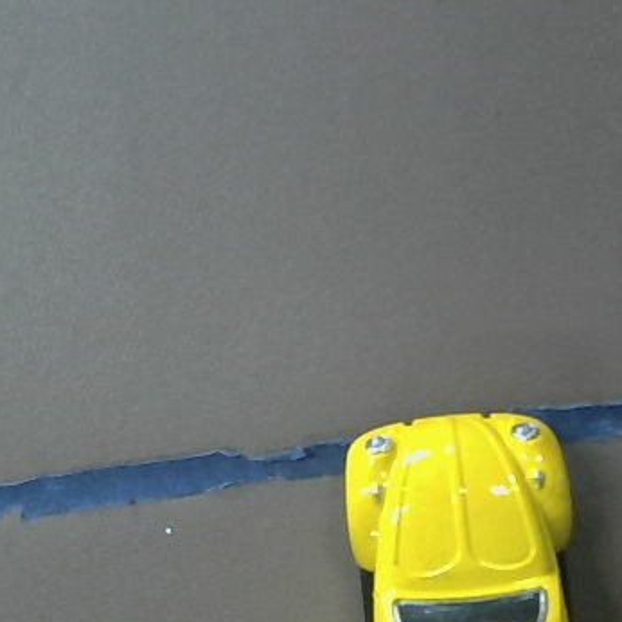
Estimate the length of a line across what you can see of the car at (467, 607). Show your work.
Actual size: about 3.9 cm
Opposite edges: (368, 616), (563, 599)
Size in pixels = sqrt((563 - 368)^2 + (616 - 599)^2) = 196 px
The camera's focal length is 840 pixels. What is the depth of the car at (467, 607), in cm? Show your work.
Depth = focal length * actual size / size in pixels = 840 * 3.9 / 196 = 16.7 cm
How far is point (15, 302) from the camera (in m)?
0.198
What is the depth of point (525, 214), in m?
0.195
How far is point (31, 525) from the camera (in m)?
0.196
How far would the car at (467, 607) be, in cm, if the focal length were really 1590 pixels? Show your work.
Depth = focal length * actual size / size in pixels = 1590 * 3.9 / 196 = 31.6 cm
